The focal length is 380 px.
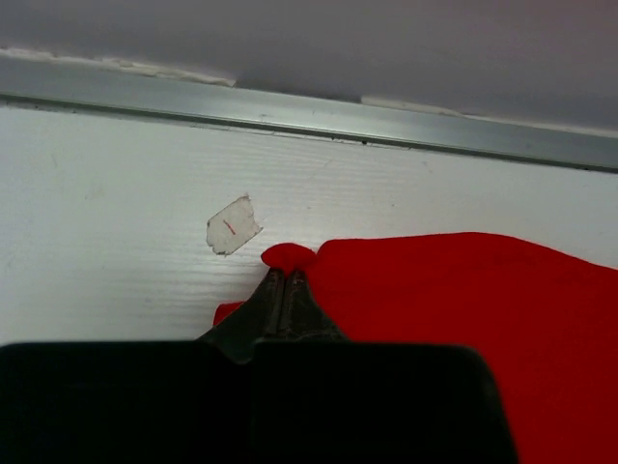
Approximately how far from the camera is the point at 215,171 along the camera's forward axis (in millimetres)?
195

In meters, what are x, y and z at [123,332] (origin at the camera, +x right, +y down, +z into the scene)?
(-0.083, 0.045, 0.176)

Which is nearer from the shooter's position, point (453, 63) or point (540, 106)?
point (453, 63)

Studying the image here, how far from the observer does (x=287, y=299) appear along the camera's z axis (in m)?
0.109

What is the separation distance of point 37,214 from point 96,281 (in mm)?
44

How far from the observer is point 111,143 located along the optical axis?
19.0 centimetres

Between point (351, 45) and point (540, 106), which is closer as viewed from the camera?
point (351, 45)

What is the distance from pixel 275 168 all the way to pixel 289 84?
58 mm

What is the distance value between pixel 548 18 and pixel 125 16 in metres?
0.194

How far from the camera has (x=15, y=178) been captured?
18.1 centimetres

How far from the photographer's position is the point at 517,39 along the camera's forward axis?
0.178m

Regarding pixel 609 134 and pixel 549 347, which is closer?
pixel 549 347

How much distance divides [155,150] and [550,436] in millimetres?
234

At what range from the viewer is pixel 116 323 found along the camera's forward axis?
0.176m

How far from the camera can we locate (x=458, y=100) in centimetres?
22.7

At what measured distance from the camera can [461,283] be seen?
18.8 centimetres

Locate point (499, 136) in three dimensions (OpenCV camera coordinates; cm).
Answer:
(11.8, -5.9, 22.3)
